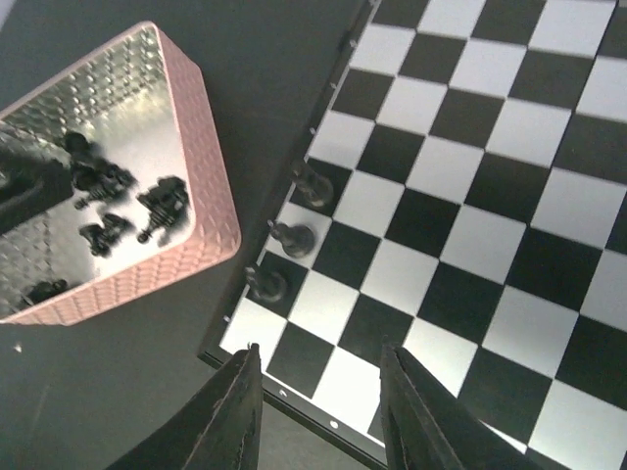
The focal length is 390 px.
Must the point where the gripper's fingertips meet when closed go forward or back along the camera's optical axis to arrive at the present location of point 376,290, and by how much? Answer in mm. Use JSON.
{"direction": "forward", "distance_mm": 108}

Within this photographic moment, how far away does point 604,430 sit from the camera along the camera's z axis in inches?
6.20

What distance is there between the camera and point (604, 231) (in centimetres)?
17.3

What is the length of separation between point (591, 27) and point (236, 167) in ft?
0.722

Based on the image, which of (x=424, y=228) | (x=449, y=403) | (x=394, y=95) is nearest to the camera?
(x=449, y=403)

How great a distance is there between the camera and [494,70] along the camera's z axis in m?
0.208

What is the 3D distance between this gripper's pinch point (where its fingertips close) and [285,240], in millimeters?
112

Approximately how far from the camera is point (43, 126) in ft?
1.066

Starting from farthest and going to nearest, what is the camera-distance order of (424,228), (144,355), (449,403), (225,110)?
(225,110), (144,355), (424,228), (449,403)

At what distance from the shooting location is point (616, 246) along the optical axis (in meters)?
0.171

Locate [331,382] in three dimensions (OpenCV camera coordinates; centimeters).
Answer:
(1.2, 7.7, 20.1)

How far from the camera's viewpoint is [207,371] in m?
0.244

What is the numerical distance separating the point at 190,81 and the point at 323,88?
103 mm

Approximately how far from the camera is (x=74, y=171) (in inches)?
12.06

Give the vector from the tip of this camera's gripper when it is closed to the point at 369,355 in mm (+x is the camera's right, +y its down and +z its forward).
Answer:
(28, 28, 102)

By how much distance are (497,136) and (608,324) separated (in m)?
0.102

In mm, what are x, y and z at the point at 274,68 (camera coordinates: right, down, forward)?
(-26, -124, 282)

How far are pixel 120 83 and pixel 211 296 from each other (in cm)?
19.3

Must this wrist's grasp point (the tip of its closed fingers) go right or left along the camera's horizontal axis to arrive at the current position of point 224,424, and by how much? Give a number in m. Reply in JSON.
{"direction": "left", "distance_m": 0.017}

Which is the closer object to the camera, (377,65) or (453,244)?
(453,244)

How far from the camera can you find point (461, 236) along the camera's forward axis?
0.638 feet

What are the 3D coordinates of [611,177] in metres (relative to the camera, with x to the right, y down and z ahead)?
(0.142, -0.027, 0.177)

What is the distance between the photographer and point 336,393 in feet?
0.652

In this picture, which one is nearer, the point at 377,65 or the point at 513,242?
the point at 513,242

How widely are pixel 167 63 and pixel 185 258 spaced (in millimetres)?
131

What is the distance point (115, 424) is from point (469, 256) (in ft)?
0.830
